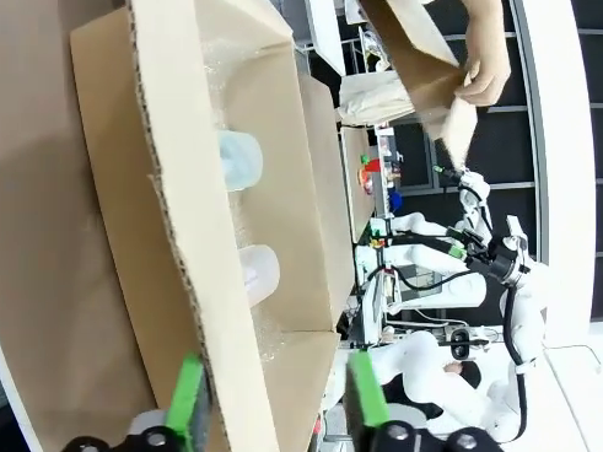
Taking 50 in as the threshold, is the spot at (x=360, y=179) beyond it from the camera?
Yes.

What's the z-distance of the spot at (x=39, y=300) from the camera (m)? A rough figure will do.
0.23 m.

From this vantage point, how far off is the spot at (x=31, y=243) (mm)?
227 mm.

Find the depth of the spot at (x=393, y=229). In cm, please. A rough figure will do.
336 cm.

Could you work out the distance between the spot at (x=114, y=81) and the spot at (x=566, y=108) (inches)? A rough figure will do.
203 in.

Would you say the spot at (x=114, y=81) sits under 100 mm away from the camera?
No.

